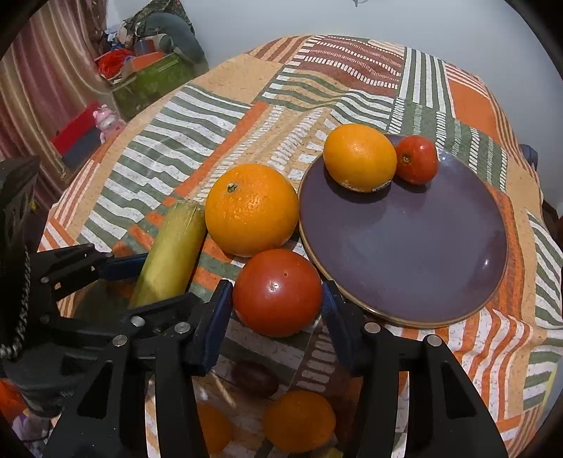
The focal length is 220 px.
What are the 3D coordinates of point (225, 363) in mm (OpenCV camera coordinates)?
(-30, 77, 111)

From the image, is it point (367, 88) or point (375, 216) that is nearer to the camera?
point (375, 216)

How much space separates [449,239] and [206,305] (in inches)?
6.99

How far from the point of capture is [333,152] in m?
0.154

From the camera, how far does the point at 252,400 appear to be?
9.8 cm

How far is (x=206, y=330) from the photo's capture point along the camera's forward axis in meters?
0.074

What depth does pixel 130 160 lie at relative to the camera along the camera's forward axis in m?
0.228

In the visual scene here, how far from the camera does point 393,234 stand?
0.147 m

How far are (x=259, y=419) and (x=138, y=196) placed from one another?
23.8cm

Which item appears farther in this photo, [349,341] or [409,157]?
[409,157]

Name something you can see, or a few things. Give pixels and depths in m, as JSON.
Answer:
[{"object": "dark fruit", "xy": [255, 377], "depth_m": 0.099}, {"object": "green box", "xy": [151, 85], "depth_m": 0.907}, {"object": "small tomato", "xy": [417, 159], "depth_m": 0.144}, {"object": "red tomato", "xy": [278, 292], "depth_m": 0.100}, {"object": "purple plate", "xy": [405, 247], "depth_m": 0.140}, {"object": "large orange", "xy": [252, 210], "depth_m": 0.126}]

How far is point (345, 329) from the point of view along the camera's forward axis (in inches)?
2.96

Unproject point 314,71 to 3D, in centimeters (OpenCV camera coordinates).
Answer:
(6.3, -26.3, 27.8)

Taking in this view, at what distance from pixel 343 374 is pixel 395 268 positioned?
7.7cm

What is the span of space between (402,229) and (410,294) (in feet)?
0.175

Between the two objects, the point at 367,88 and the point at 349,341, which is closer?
the point at 349,341

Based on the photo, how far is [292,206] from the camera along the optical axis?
0.453ft

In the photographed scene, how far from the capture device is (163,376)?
0.162 feet
